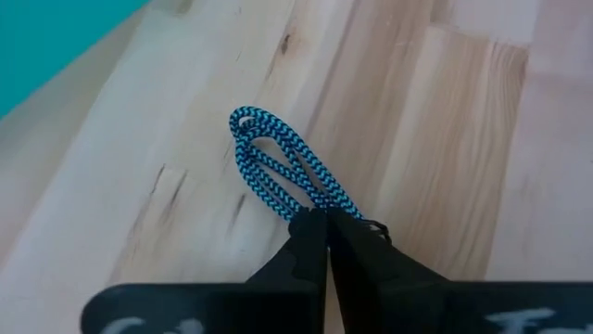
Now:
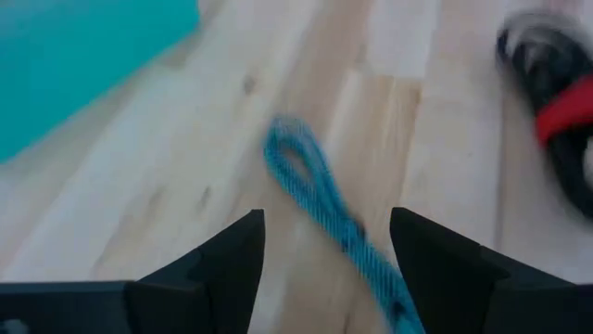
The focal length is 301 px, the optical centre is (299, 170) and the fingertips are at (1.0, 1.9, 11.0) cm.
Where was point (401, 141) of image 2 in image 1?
[500, 131]
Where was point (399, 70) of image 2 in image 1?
[497, 32]
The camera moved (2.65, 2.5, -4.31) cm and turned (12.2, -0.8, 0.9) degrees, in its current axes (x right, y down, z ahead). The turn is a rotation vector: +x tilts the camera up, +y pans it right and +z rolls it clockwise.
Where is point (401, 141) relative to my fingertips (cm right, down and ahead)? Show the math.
Match in image 1: (500, 131)
Lens distortion: small
Without the rotation = (500, 131) rotated by (-12.2, 0.8, -0.9) degrees = (505, 192)
Shift in x = 505 - 401 = 104 px
Pixels from centre = 505 - 299 = 206 px
Depth = (focal length * move right - pixels from centre * move ahead) / shift = (301 * 2.65 - 206 * (-4.31)) / 104 = (797.65 - (-887.86)) / 104 = 1685.51 / 104 = 16.2 cm
Right of the camera = (x - centre x) * depth / focal length = (401 - 299) * 16.2 / 301 = 5.5 cm
Down from the camera = (y - centre y) * depth / focal length = (141 - 170) * 16.2 / 301 = -1.6 cm
From the fingertips = (right, down, depth) - fingertips = (5.5, -1.6, 16.2) - (1.0, 1.9, 11.0) = (4.5, -3.5, 5.2) cm
Between the fingers? no
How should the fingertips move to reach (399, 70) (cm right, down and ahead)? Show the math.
Match in image 1: (497, 32)
Lens distortion: small
Without the rotation = (497, 32) rotated by (-12.2, 0.8, -0.9) degrees = (487, 100)
Shift in x = 487 - 399 = 88 px
Pixels from centre = 487 - 299 = 188 px
Depth = (focal length * move right - pixels from centre * move ahead) / shift = (301 * 2.65 - 188 * (-4.31)) / 88 = (797.65 - (-810.28)) / 88 = 1607.93 / 88 = 18.3 cm
Right of the camera = (x - centre x) * depth / focal length = (399 - 299) * 18.3 / 301 = 6.1 cm
Down from the camera = (y - centre y) * depth / focal length = (70 - 170) * 18.3 / 301 = -6.1 cm
From the fingertips = (right, down, depth) - fingertips = (6.1, -6.1, 18.3) - (1.0, 1.9, 11.0) = (5.1, -8.0, 7.3) cm
Between the fingers? no
